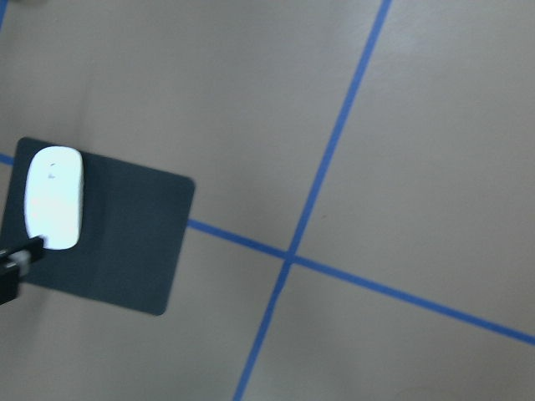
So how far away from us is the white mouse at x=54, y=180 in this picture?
Around 39.6cm.
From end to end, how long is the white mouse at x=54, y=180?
Around 10.9cm.
